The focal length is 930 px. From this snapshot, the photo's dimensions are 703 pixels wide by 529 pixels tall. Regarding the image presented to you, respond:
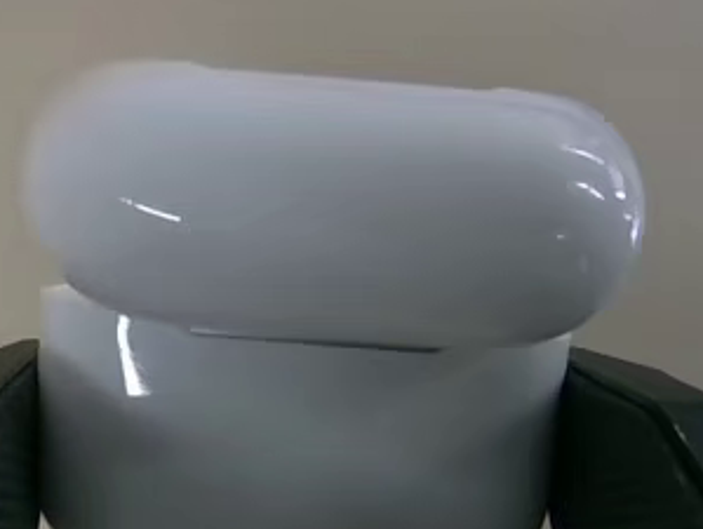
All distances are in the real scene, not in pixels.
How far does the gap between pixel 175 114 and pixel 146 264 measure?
12mm

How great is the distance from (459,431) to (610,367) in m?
0.016

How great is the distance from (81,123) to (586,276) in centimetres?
4.2

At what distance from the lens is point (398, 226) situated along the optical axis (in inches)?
2.88

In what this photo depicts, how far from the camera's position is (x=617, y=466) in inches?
3.13

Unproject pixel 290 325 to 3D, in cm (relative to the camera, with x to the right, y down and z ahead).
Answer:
(-0.5, 0.5, 7.6)

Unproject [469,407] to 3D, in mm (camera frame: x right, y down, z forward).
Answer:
(10, 12, 82)

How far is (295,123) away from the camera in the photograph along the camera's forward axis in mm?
74

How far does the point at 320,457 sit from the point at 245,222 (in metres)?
0.022

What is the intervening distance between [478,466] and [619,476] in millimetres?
11

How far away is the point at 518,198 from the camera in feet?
0.243

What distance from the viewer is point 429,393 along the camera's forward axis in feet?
0.266

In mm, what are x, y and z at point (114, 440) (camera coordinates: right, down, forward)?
(-21, 16, 80)

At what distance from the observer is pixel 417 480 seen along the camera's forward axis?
0.268 ft

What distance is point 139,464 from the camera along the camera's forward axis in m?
0.080

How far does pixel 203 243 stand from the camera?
0.237 feet

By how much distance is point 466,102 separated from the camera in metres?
0.078

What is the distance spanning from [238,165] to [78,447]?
0.098 feet
